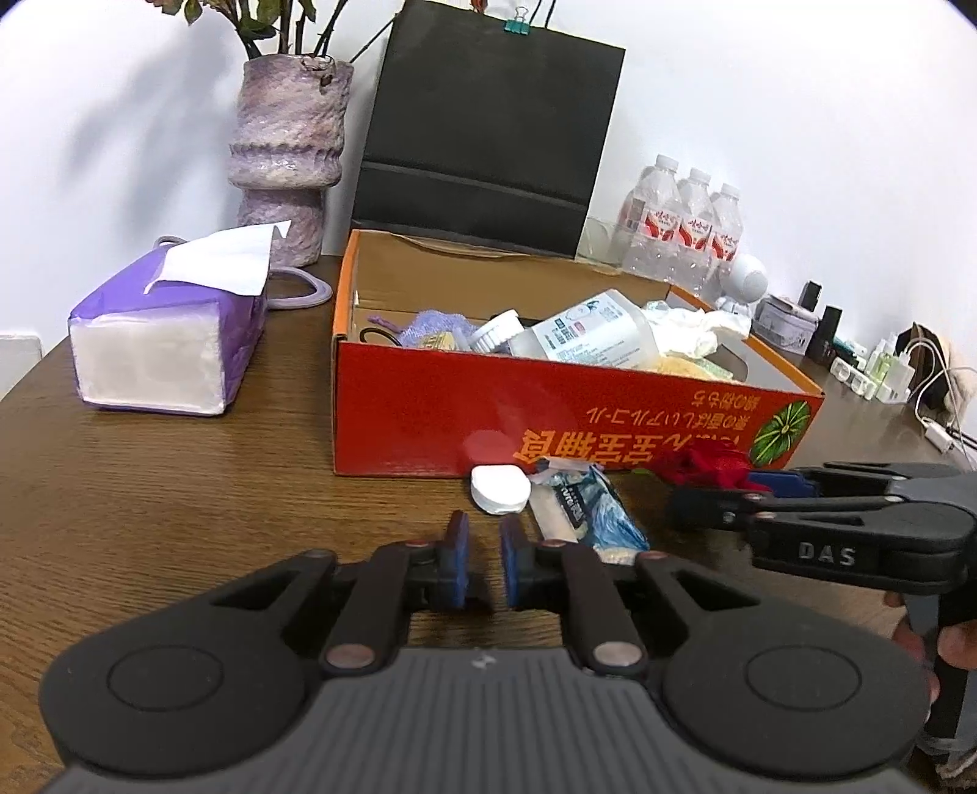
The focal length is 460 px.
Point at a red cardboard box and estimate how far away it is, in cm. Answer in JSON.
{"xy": [428, 416], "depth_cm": 19.9}
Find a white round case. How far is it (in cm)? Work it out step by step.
Position in the image: (499, 487)
Endpoints: (469, 490), (530, 490)
Span in pixels = 530 - 469 = 61 px
Actual span: about 2.9 cm
Depth = focal length * actual span / span in pixels = 460 * 2.9 / 61 = 21.9 cm
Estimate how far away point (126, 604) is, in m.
0.120
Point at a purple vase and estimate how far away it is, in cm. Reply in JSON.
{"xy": [287, 153], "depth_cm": 38.0}
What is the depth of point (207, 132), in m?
0.433
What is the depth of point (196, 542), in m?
0.156
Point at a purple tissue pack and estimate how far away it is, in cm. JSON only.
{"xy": [165, 342], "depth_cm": 19.1}
